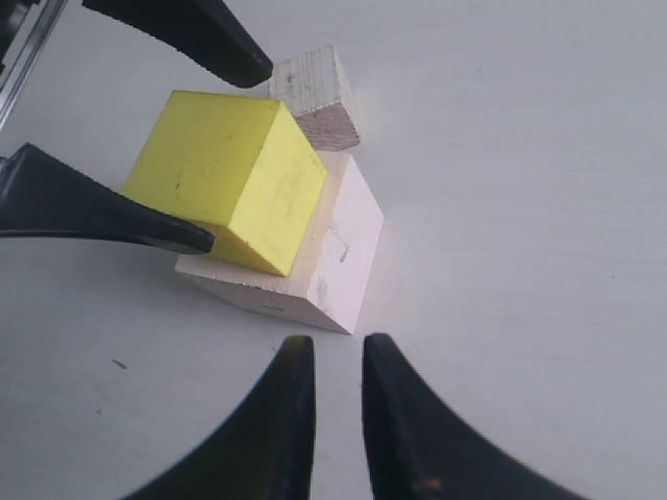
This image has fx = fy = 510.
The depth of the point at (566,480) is 10 in.
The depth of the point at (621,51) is 13 in.
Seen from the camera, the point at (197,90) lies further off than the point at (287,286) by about 8 in.
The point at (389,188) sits 14 in from the camera.
